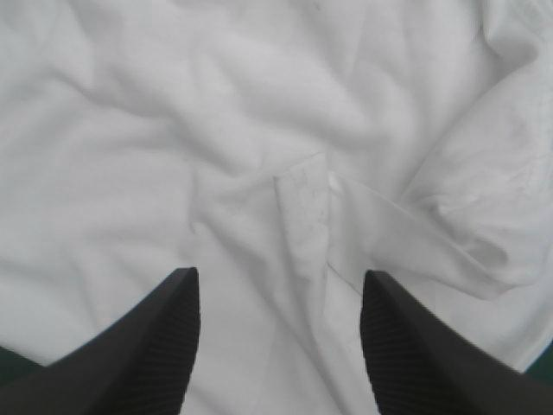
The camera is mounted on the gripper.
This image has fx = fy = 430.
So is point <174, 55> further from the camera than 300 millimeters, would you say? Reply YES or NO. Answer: NO
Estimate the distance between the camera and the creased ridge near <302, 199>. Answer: 215 millimeters
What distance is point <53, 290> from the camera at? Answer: 280 millimeters
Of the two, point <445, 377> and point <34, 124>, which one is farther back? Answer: point <34, 124>
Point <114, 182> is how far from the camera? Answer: 249 millimeters
